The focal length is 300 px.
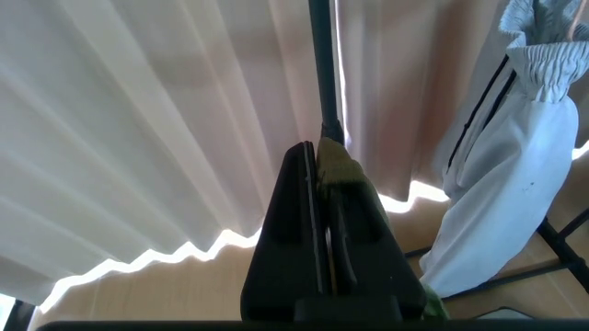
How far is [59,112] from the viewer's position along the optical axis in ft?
2.203

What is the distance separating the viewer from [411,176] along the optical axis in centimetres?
111.2

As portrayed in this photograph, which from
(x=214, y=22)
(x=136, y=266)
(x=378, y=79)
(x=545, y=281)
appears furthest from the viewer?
(x=136, y=266)

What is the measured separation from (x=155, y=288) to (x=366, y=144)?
3.327 ft

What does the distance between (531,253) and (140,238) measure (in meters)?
1.404

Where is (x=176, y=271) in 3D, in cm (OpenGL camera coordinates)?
(-46.7, -44.8, -124.8)

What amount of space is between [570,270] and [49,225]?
1.702 metres

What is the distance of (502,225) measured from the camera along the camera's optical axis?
13.23 inches

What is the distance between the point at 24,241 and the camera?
1.039 meters

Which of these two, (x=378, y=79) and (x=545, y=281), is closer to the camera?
(x=378, y=79)

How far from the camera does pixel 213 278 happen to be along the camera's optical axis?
47.17 inches

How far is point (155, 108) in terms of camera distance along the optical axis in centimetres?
72.0

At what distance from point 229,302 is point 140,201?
497 millimetres

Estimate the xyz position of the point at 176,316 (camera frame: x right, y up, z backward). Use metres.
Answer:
(-0.425, -0.579, -1.133)

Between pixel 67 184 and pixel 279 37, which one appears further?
pixel 67 184

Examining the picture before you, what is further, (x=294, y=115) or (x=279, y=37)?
(x=294, y=115)

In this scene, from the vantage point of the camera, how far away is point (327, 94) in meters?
0.348

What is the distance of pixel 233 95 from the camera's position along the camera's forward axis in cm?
73.1

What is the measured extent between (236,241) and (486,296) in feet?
3.030

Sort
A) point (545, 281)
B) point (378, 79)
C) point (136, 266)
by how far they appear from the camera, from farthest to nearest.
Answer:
point (136, 266) → point (545, 281) → point (378, 79)

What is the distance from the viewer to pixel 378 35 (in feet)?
2.117

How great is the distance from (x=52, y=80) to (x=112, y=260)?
902mm

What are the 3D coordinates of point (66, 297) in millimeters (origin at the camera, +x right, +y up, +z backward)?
(-950, -575, -1284)
